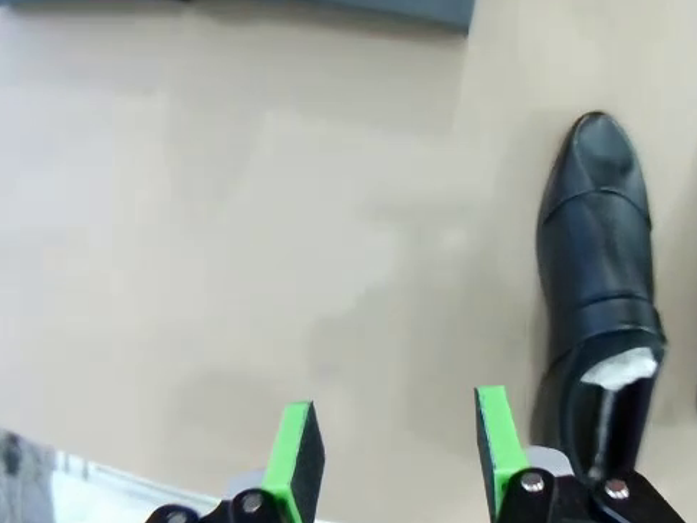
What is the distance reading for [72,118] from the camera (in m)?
0.396

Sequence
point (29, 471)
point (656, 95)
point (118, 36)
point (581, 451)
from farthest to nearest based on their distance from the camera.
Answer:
point (29, 471)
point (118, 36)
point (656, 95)
point (581, 451)

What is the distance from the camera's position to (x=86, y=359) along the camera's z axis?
15.90 inches

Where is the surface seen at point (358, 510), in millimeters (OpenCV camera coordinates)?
(5, 202, 391)

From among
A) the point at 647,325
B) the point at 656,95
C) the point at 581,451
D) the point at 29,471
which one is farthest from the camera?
the point at 29,471

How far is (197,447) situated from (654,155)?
1.437ft

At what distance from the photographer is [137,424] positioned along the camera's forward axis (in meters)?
0.403

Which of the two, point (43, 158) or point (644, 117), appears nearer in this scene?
point (644, 117)

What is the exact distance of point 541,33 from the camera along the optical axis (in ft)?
1.185

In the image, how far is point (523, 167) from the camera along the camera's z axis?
368mm

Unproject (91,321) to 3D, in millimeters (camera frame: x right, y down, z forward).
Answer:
(-217, 48, 402)

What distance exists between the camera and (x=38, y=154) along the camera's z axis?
0.400 m

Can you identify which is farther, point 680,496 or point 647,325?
point 680,496

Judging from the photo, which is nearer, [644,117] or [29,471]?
[644,117]

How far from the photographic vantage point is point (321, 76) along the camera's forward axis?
1.237 ft

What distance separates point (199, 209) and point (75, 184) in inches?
4.70

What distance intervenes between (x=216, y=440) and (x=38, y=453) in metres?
1.369

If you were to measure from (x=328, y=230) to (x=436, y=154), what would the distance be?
0.317ft

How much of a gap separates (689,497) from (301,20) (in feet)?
1.738

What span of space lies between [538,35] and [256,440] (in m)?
0.388

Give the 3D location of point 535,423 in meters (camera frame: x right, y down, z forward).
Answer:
(0.134, 0.117, 0.349)

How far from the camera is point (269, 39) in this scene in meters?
0.379

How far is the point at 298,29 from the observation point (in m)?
0.377
